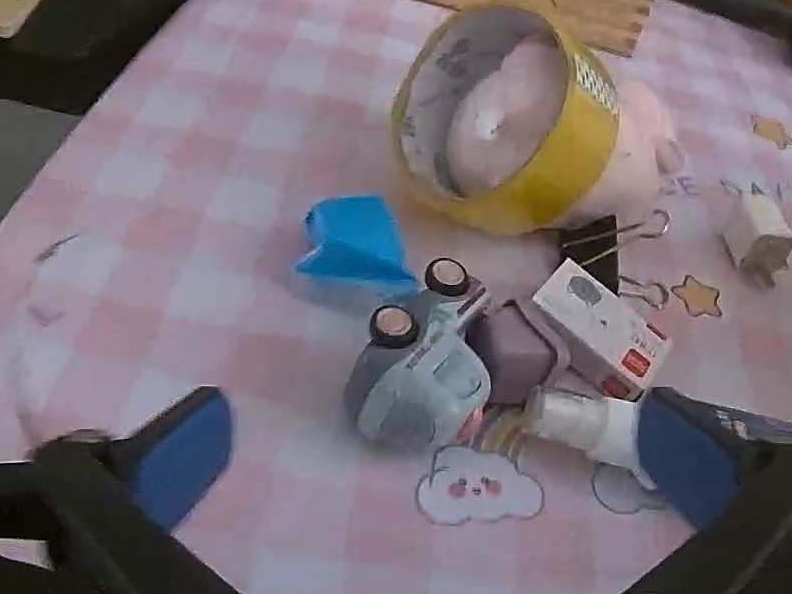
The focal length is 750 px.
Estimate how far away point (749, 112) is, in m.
0.47
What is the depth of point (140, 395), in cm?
22.4
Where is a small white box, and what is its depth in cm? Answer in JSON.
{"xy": [603, 328], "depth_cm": 26.5}
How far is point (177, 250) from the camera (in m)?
0.27
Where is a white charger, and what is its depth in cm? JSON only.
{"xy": [758, 241], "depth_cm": 32.3}
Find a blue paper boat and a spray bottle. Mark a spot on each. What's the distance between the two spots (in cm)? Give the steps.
Blue paper boat: at (350, 248), depth ≈ 26.1 cm
Spray bottle: at (583, 421), depth ≈ 22.7 cm
Difference across the image ≈ 9.3 cm
Depth difference = 26.1 - 22.7 = 3.4 cm
Straight-line distance = √(difference across the image² + depth difference²) = √(9.3² + 3.4²) = 9.9 cm
